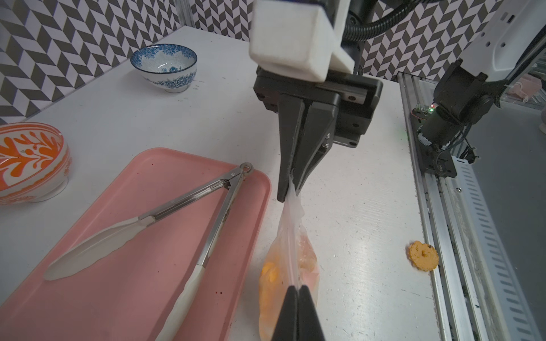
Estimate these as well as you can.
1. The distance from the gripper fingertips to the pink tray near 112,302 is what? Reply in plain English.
That's about 9.3 inches.
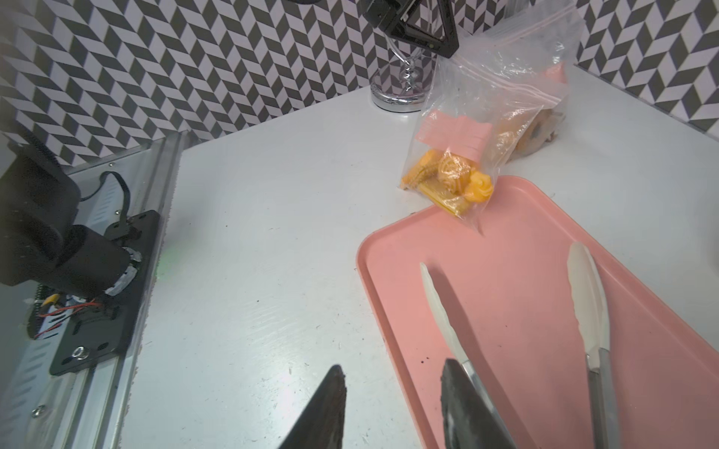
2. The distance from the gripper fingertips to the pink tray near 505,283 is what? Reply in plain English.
That's about 7.7 inches.
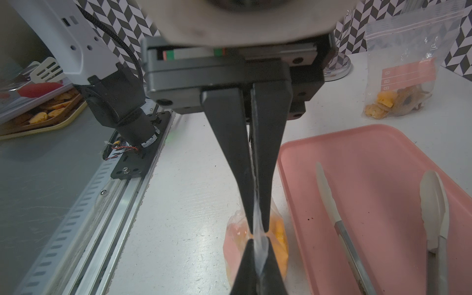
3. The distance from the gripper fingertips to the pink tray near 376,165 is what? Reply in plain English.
That's about 10.8 inches.
